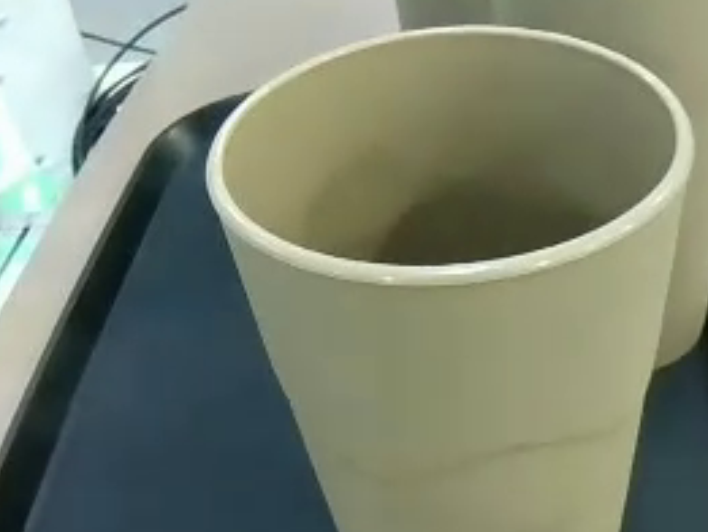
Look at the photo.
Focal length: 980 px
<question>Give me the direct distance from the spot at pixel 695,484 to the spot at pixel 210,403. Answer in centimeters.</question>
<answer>17.3 cm.</answer>
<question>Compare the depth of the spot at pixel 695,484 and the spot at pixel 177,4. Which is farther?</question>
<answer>The spot at pixel 177,4.</answer>
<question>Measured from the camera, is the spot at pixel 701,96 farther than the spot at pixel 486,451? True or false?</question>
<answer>True.</answer>
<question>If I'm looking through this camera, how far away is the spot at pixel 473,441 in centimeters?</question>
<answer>16.4 cm.</answer>
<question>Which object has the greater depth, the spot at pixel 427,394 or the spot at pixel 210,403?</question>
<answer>The spot at pixel 210,403.</answer>
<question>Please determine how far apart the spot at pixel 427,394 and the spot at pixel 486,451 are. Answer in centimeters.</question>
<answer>1.8 cm.</answer>
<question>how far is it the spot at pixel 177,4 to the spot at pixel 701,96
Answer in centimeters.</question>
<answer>290.5 cm.</answer>
